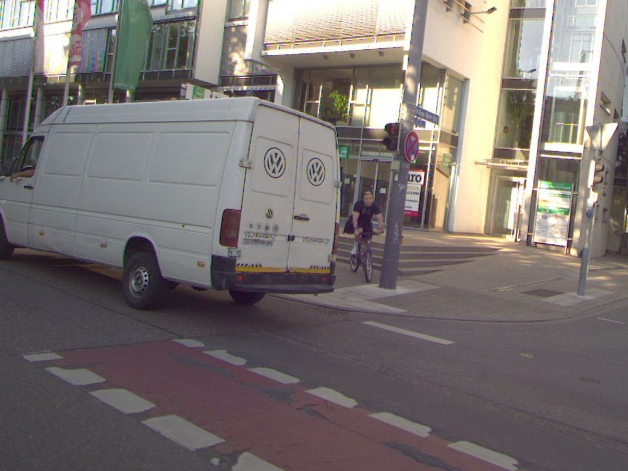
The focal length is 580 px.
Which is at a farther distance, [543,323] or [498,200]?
[498,200]

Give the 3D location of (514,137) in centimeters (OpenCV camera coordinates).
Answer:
(1000, -471, 2769)

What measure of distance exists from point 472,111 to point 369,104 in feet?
15.1

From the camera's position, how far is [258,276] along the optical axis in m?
6.33

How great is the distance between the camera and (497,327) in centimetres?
887

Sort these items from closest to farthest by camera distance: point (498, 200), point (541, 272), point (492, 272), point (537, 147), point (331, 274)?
1. point (331, 274)
2. point (492, 272)
3. point (541, 272)
4. point (537, 147)
5. point (498, 200)

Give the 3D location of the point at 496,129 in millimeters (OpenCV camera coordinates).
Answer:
(8448, -4748, 25833)

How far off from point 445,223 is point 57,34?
97.4 ft

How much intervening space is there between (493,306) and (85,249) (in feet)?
22.2

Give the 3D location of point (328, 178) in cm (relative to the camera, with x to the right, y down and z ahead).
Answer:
(19, -66, 709)

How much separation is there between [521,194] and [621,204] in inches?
409

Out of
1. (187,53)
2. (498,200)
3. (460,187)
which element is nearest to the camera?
(460,187)

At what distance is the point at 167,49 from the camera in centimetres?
3240

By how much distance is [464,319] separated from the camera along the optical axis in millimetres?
9273

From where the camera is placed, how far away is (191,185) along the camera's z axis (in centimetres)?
697

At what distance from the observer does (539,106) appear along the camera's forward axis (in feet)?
71.6

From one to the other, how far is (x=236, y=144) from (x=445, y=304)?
17.6 ft

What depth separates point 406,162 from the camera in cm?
1132

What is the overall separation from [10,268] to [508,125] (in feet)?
75.5

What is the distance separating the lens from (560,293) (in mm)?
12886

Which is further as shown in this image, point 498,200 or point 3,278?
point 498,200

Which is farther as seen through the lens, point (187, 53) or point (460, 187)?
point (187, 53)

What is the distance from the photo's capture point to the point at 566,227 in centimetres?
2141
